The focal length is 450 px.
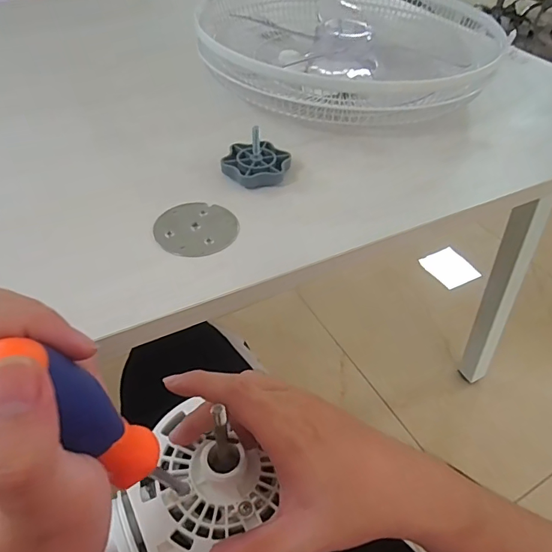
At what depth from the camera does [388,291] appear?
4.961 ft

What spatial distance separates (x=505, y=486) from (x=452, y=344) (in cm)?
40.8

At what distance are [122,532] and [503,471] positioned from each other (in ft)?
3.528

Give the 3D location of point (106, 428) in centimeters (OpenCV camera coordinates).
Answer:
(-7.0, 6.3, 18.6)

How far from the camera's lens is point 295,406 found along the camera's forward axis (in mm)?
272

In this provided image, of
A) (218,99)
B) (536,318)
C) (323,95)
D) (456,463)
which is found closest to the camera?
(323,95)

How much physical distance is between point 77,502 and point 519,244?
39.26 inches

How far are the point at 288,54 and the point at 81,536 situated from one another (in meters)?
0.682

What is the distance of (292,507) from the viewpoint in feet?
0.839

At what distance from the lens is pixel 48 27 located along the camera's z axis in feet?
2.483

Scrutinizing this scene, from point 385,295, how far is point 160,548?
51.78 inches

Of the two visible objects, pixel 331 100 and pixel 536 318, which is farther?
pixel 536 318

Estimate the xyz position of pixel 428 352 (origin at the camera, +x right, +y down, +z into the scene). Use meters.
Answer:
(0.460, 0.232, 1.348)

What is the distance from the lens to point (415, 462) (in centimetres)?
27.1

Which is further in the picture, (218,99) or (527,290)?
(527,290)

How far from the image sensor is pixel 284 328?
1250 mm

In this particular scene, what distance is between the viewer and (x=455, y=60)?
683 mm

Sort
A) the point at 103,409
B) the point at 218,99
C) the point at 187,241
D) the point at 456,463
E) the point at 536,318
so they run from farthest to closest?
the point at 536,318 > the point at 456,463 > the point at 218,99 > the point at 187,241 > the point at 103,409

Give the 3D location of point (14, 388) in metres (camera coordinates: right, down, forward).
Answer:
(-0.076, 0.032, 0.130)

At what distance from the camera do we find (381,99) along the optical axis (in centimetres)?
54.3

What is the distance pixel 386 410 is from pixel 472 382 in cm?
26.2

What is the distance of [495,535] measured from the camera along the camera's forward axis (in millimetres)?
263

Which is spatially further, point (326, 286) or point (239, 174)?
point (326, 286)
